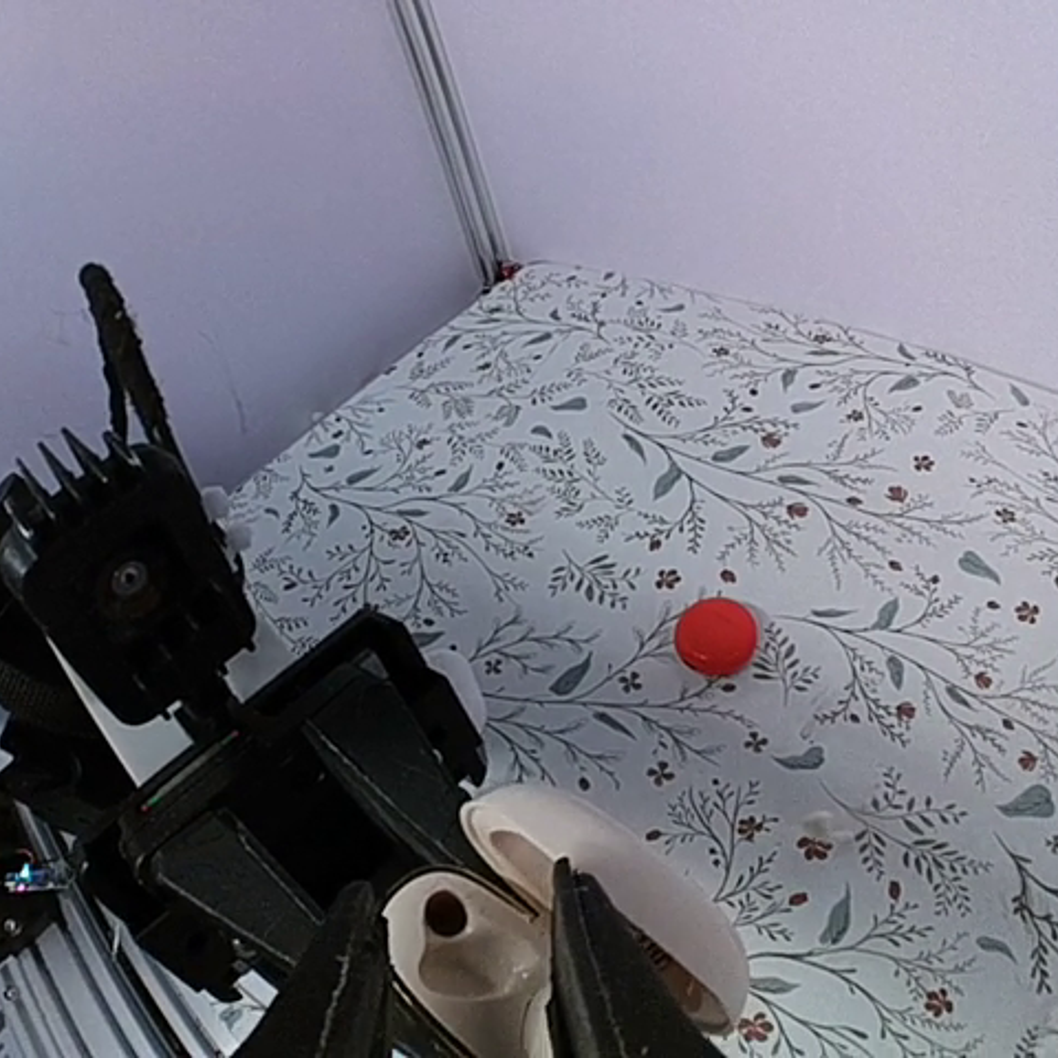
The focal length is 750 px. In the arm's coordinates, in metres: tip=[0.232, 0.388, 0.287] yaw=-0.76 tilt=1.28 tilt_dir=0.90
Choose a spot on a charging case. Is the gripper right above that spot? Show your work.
Charging case: at (468, 948)
Spot straight below the gripper: (491, 929)
Gap right in the picture ≈ -0.004 m
Gap up in the picture ≈ -0.002 m
Picture right, in the arm's axes = (cos(yaw), sin(yaw)) = (cos(-0.76), sin(-0.76)) = (0.725, -0.689)
Picture up, in the arm's axes = (-sin(yaw), cos(yaw)) = (0.689, 0.725)
Move = gap right · picture right + gap up · picture up = -0.004 · (0.725, -0.689) + (-0.002) · (0.689, 0.725) = (-0.004, 0.001) m
Target = tip + move = (0.232, 0.388) + (-0.004, 0.001) = (0.228, 0.389) m
Length of the move = √((-0.004)² + 0.001²) = 0.004 m
Lined up (within 0.02 m)? 0.004 < 0.02, so yes
